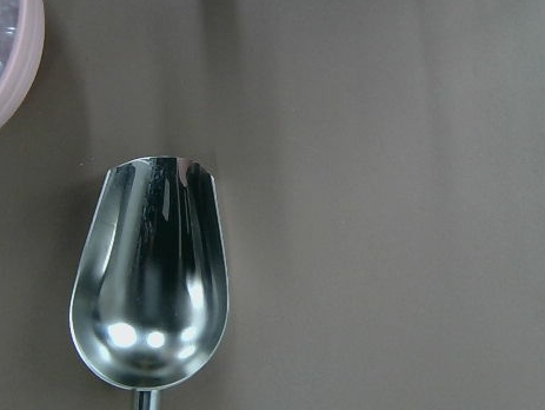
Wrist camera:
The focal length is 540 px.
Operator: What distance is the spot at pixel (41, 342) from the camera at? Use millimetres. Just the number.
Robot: 391
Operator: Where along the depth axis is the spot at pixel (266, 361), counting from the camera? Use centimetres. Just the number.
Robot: 39.1
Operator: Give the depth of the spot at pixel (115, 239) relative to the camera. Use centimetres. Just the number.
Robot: 36.0
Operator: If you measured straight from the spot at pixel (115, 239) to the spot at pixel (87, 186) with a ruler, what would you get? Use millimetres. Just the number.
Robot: 53
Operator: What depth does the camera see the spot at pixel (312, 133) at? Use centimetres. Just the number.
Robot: 38.6
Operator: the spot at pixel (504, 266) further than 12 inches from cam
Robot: Yep
